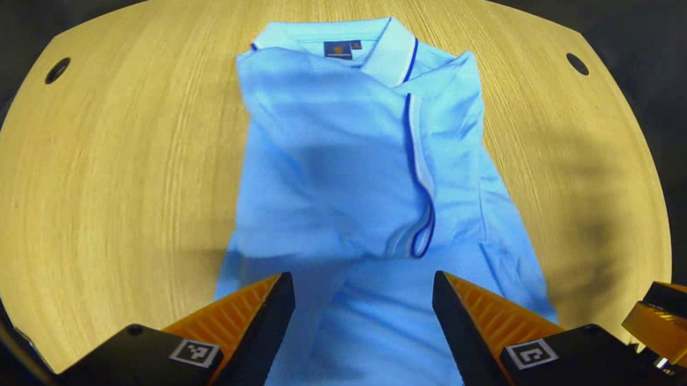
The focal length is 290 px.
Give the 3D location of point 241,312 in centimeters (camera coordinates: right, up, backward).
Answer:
(-4.7, -6.2, -11.2)

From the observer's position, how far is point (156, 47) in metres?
0.25

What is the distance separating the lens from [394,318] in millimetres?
198

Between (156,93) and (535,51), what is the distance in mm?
521

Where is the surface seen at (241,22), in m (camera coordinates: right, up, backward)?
(-0.133, 0.235, -0.275)

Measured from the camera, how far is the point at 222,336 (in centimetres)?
9.1

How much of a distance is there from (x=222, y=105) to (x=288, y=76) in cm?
7.1

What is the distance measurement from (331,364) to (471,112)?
0.28m

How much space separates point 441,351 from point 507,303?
0.405 feet

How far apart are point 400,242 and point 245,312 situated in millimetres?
134

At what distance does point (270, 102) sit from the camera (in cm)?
23.7

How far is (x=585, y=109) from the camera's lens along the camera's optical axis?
288 millimetres

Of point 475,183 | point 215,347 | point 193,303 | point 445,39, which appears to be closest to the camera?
point 215,347

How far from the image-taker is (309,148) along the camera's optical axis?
0.742ft

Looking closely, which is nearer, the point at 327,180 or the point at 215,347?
the point at 215,347

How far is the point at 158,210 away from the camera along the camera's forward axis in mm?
208

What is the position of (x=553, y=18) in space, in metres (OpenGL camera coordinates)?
(0.416, 0.392, -0.339)

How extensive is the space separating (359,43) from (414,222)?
0.22 m

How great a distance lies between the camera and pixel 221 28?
270mm

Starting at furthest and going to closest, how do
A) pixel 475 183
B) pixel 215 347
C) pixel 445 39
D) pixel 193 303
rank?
pixel 445 39 → pixel 475 183 → pixel 193 303 → pixel 215 347

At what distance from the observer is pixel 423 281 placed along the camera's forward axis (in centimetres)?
20.8

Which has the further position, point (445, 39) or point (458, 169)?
point (445, 39)

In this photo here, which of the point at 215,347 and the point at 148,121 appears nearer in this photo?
the point at 215,347
